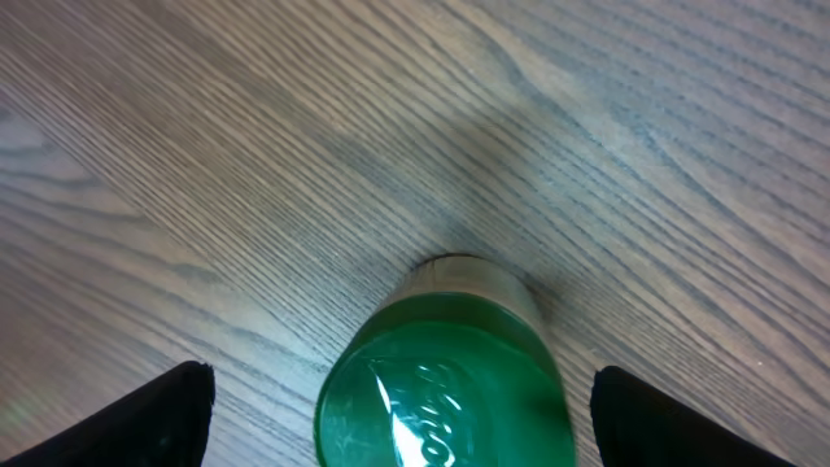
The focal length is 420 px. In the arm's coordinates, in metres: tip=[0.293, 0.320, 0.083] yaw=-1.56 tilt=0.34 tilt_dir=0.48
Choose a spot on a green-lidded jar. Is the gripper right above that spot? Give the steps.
Green-lidded jar: at (442, 396)
Where the gripper would land: (410, 386)
Gap right in the image ≈ 0.007 m
Gap up in the image ≈ 0.000 m
Image right, in the arm's axes = (cos(yaw), sin(yaw)) = (cos(-1.56), sin(-1.56)) = (0.011, -1.000)
Image up, in the arm's axes = (-sin(yaw), cos(yaw)) = (1.000, 0.011)
Move = gap right · image right + gap up · image up = 0.007 · (0.011, -1.000) + 0.000 · (1.000, 0.011) = (0.000, -0.007) m
Target = tip + move = (0.293, 0.320) + (0.000, -0.007) = (0.293, 0.313) m
Length of the move = √(0.000² + (-0.007)²) = 0.007 m
Lined up (within 0.02 m)? 0.007 < 0.02, so yes
